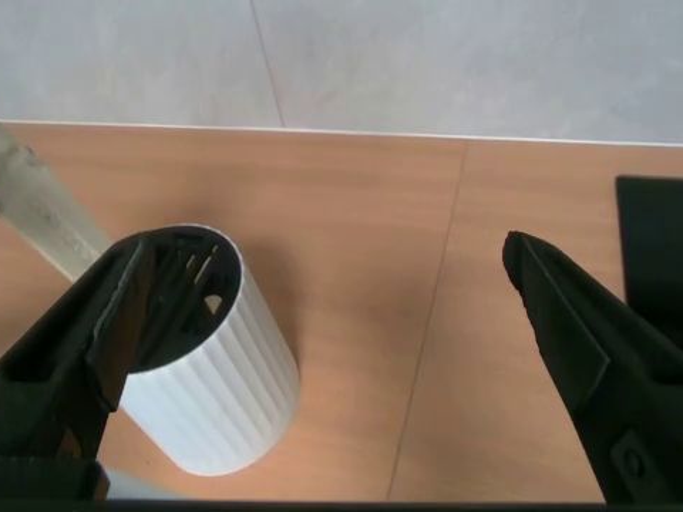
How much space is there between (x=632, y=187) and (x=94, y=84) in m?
0.938

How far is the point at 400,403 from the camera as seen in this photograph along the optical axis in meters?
0.484

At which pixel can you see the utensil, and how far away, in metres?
[181, 295], 0.353 metres

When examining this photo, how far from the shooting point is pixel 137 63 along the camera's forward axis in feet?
2.682

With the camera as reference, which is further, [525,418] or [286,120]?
[286,120]

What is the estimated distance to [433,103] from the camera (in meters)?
0.740

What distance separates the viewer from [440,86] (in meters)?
0.717

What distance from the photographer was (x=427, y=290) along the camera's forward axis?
575mm

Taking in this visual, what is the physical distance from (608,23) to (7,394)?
730mm

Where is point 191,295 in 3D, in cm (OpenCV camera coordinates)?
(-11.7, 3.0, 35.4)

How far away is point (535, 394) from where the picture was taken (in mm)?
474

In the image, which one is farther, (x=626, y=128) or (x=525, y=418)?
(x=626, y=128)

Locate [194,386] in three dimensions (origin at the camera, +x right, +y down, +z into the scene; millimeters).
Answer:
(-109, 96, 334)

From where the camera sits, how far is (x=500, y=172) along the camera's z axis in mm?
706

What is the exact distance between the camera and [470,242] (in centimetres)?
62.0

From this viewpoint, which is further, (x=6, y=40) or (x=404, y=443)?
(x=6, y=40)

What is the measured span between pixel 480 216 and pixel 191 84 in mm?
556

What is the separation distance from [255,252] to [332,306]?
0.151 m

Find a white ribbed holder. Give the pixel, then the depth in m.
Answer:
[221, 384], 0.351 m
